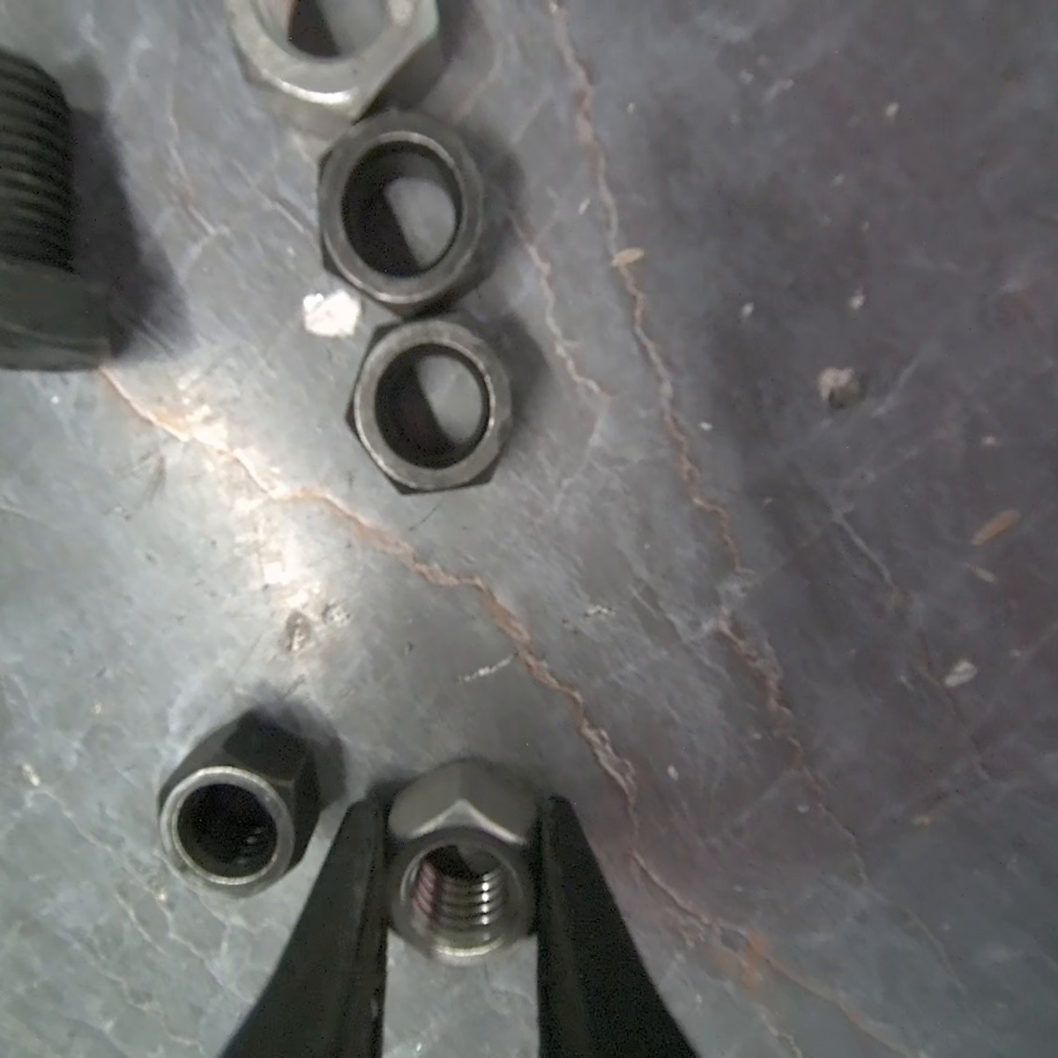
A vertical line sweeps across the photo from right to left. Which does it reach last, the silver nut seen at (462, 821) or the black nut seen at (239, 799)? Return JSON. -> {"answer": "the black nut"}
Which side of the image, left or right, is farther from the black nut seen at (239, 799)? Return JSON. -> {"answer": "right"}
